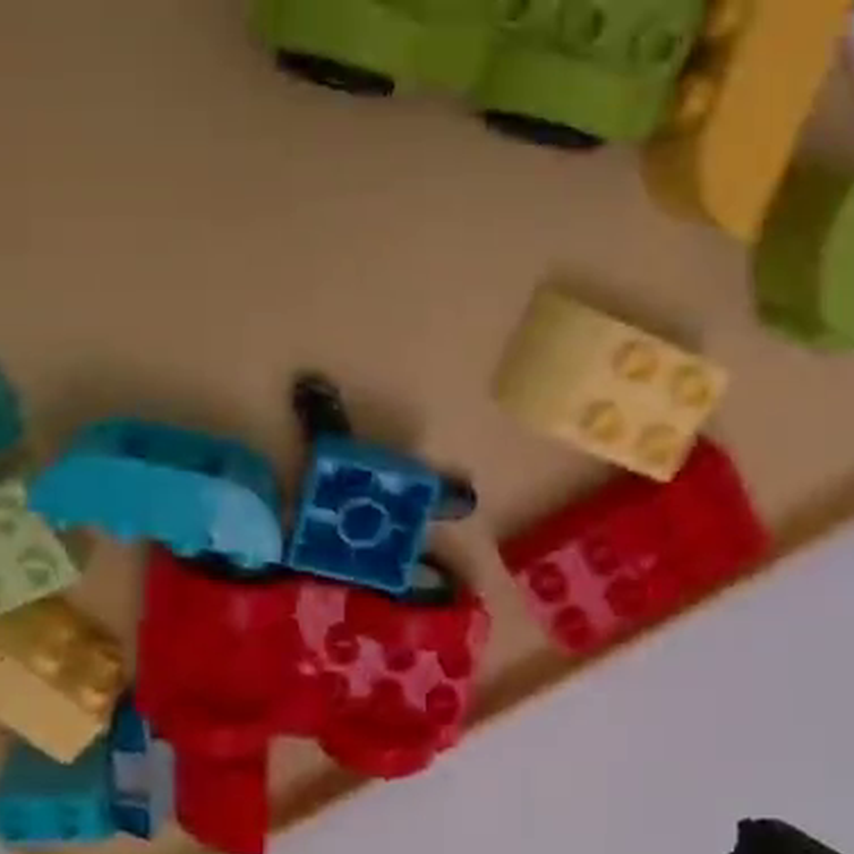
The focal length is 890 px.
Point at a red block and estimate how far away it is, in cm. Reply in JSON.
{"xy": [637, 551], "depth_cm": 23.5}
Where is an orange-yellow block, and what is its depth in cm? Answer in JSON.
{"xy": [755, 109], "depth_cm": 18.3}
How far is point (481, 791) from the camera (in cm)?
29.9
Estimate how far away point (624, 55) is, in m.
0.18
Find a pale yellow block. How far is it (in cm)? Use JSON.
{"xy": [615, 381], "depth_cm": 22.0}
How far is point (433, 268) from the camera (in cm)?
22.6
